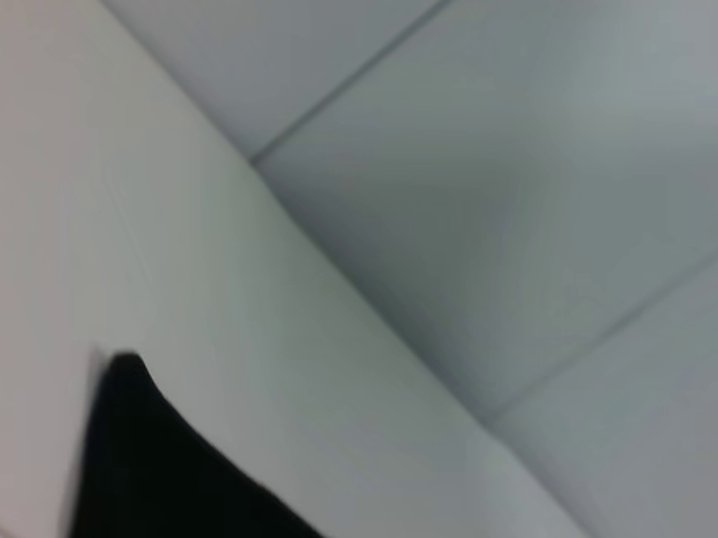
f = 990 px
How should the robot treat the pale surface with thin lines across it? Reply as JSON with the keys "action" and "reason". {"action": "keep clear of it and do not try to grasp it", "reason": "it looks like a broad, flat surface with no clear place to grip"}
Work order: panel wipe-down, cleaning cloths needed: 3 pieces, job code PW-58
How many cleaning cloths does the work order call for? 3 pieces
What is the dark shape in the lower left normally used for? It can't be identified for certain, but it may be part of the gripper, which would be used for grasping things.
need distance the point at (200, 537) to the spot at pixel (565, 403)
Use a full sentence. Measured in 3D, the distance from the point at (200, 537) to the spot at pixel (565, 403) is 26.4 inches.
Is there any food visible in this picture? No, none is visible.
